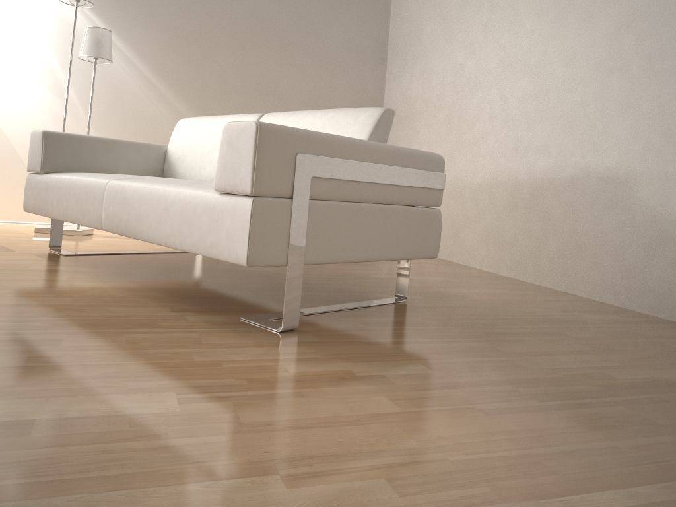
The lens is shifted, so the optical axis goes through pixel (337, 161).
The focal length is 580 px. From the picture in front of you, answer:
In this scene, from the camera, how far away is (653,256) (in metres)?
2.39

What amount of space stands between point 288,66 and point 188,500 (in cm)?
418

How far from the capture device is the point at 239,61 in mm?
4590

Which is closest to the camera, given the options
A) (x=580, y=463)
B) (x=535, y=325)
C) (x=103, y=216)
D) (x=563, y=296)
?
(x=580, y=463)

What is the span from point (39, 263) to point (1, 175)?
1.90 metres

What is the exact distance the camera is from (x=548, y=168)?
303cm

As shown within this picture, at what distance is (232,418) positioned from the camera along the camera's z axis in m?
1.00

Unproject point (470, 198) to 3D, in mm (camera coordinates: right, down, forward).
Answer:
(841, 237, 3672)

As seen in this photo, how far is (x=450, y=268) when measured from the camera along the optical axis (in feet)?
11.3

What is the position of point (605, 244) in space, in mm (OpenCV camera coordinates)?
(1217, 381, 2636)

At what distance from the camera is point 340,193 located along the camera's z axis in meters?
1.77

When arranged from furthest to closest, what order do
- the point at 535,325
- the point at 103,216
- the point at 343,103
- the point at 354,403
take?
the point at 343,103
the point at 103,216
the point at 535,325
the point at 354,403

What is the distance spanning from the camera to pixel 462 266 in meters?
3.58

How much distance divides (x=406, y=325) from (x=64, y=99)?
10.9 ft

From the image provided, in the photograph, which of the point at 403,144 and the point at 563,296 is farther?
the point at 403,144

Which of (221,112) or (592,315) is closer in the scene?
(592,315)

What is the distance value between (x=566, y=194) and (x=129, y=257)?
2177mm

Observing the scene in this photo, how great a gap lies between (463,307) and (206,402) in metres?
1.37

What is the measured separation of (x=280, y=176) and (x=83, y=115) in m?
3.11

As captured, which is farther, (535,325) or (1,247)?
(1,247)

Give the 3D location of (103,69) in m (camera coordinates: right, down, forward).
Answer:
(-1.72, -0.67, 4.24)

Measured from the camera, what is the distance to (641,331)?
2026 mm

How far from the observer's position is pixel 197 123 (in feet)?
9.79
